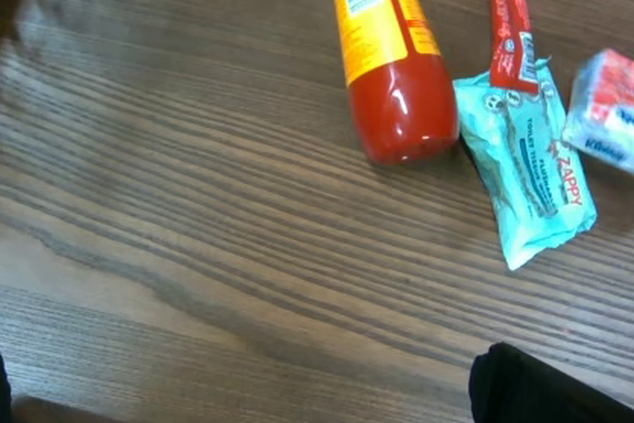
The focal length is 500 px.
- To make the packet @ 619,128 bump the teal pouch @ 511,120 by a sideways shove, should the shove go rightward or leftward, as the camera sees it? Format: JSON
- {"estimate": "leftward"}
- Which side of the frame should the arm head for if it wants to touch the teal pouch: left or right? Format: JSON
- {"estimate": "right"}
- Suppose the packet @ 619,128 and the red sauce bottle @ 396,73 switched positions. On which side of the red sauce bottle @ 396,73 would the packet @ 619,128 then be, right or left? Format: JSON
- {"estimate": "left"}
